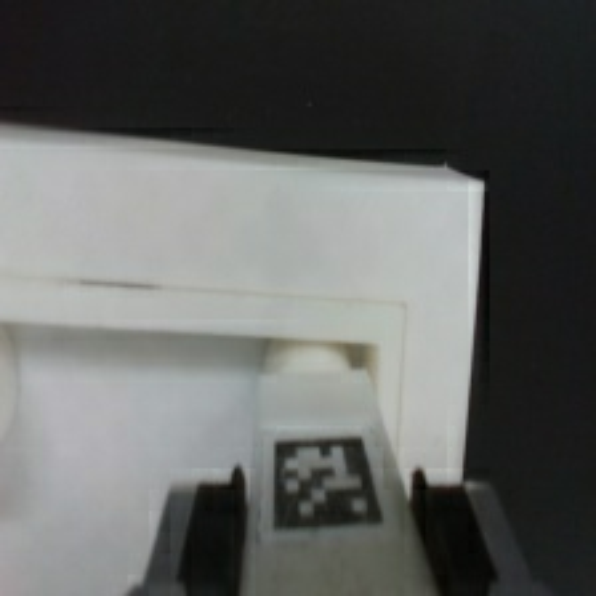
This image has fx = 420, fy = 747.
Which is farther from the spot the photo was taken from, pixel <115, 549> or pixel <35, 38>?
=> Pixel <115, 549>.
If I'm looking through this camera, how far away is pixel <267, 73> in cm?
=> 13.7 centimeters.
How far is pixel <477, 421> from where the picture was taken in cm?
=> 15.8 centimeters.
